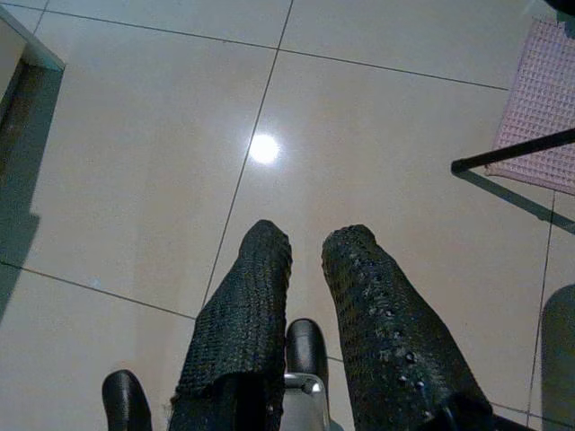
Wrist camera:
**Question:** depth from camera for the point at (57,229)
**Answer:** 71.0cm

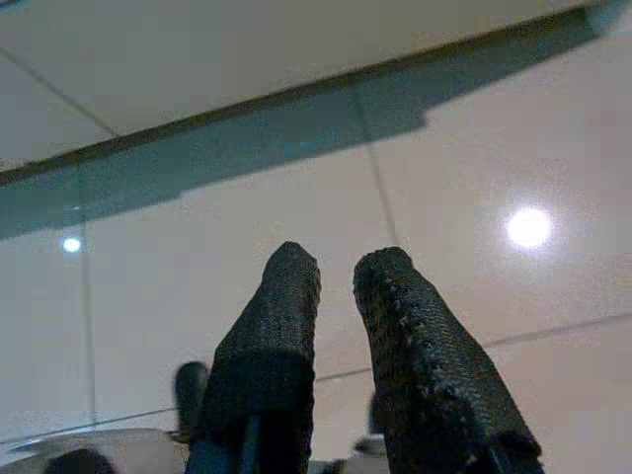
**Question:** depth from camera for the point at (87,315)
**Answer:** 72.7cm

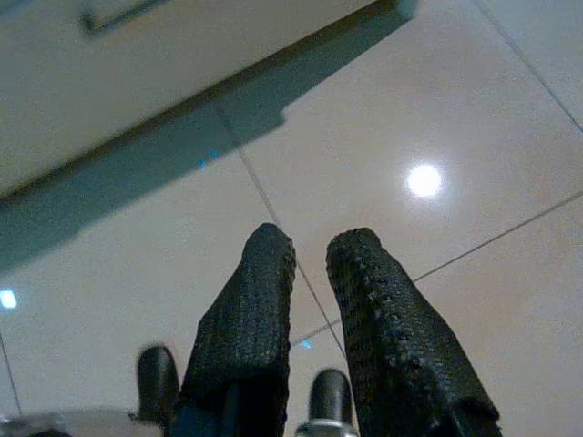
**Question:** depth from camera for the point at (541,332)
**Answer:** 64.1cm

